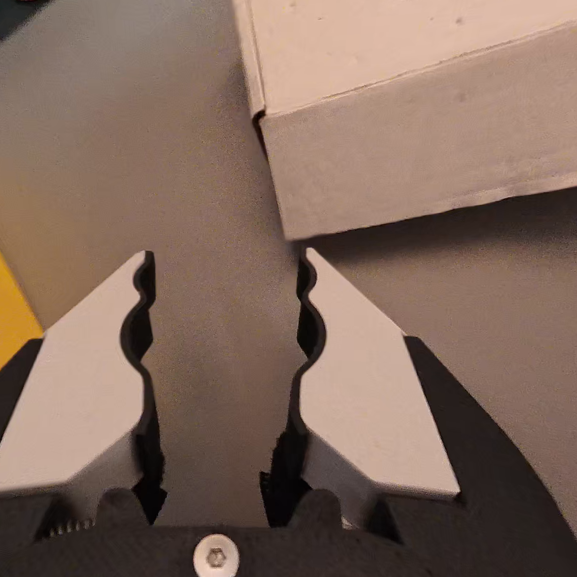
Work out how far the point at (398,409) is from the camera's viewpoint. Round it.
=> About 0.08 m from the camera.
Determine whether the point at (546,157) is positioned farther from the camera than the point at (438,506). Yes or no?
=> yes
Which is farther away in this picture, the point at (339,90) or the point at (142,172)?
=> The point at (142,172) is farther.
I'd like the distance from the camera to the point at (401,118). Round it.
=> 0.14 m, roughly.
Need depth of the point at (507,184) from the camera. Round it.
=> It's 0.15 m away.
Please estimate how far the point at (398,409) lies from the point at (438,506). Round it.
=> Estimated: 0.02 m.
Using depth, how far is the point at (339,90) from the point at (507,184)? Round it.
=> Estimated: 0.07 m.
